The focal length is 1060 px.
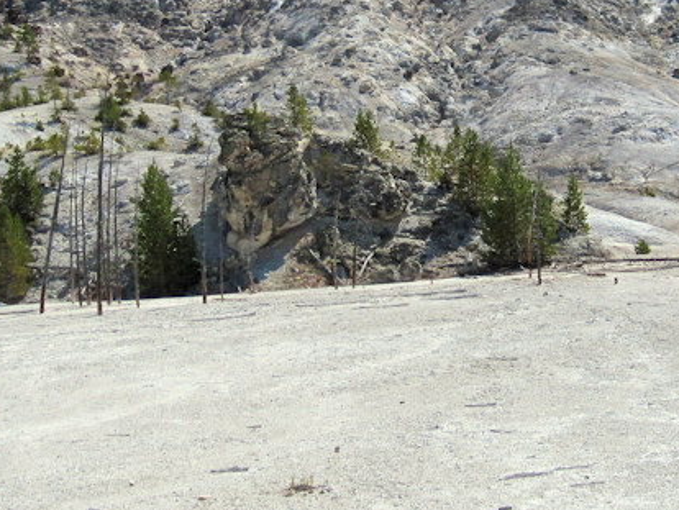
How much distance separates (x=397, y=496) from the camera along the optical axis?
30.6 feet

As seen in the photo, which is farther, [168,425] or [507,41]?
[507,41]

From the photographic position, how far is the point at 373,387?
15.3m

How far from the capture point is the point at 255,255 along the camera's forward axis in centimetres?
4477

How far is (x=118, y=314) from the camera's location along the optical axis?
33047mm

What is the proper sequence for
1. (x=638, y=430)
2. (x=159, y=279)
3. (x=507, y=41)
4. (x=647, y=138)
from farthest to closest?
(x=507, y=41) > (x=647, y=138) > (x=159, y=279) > (x=638, y=430)

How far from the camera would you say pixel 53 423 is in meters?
14.1

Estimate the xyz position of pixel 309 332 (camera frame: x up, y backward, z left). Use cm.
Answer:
(-159, -2290, 61)

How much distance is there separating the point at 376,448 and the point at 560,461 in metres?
2.10

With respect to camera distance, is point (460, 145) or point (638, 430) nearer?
point (638, 430)

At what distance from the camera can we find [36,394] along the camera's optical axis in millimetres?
16711

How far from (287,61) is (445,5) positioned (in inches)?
497

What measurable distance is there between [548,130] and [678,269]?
1880 centimetres

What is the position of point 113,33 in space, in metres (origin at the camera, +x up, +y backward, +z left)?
(15.43, -73.99, 15.54)

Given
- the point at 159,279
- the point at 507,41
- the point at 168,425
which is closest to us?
the point at 168,425

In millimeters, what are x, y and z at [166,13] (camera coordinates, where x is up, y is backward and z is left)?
(17217, -75494, 12234)

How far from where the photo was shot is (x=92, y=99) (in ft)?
208

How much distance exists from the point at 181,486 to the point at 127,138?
157ft

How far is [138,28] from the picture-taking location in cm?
7451

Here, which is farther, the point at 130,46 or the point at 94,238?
the point at 130,46

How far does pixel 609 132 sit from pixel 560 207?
35.6ft

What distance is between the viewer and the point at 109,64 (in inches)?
2783

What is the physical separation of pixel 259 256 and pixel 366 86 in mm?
19181
